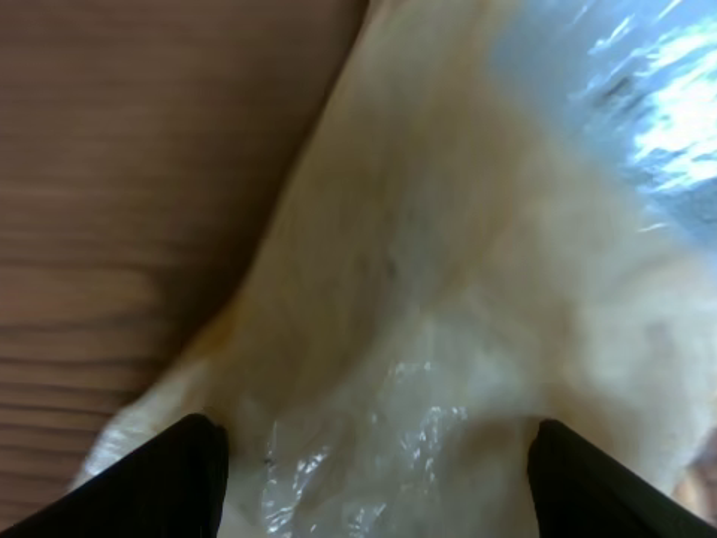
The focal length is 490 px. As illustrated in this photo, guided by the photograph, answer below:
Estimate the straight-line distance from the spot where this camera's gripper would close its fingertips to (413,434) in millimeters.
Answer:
34

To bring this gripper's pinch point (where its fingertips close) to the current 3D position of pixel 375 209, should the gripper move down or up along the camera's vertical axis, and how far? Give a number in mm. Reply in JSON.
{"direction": "up", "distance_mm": 49}

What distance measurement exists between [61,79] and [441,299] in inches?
4.49

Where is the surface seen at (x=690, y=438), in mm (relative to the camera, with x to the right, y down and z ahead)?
(85, 43, 119)

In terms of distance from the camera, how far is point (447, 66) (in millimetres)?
115

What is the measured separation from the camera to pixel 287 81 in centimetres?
12.2

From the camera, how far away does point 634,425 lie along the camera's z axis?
119mm

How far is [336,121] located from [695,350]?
0.10 metres

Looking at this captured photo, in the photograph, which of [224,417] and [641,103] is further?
[224,417]

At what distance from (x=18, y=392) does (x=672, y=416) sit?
18.2 cm

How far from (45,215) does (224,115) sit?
58mm

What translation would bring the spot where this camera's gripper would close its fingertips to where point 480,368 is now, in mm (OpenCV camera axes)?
(29, -9, 27)

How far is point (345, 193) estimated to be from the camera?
12.2 cm

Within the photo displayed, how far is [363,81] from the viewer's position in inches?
4.66

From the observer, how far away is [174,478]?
78 millimetres

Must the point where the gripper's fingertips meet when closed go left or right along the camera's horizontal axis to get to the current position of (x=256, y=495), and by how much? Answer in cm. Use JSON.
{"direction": "left", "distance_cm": 2.9}

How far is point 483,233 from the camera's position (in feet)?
0.39

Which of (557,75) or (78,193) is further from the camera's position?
(78,193)

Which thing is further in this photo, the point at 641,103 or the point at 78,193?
the point at 78,193

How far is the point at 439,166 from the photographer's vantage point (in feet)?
0.39

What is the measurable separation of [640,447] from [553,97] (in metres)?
0.09

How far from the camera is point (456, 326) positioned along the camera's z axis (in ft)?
0.40

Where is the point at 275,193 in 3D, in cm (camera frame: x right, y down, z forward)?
(-2.1, -2.0, 12.7)

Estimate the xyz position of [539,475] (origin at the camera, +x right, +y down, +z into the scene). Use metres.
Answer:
(0.035, 0.040, 0.091)

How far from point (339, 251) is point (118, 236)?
0.06 meters
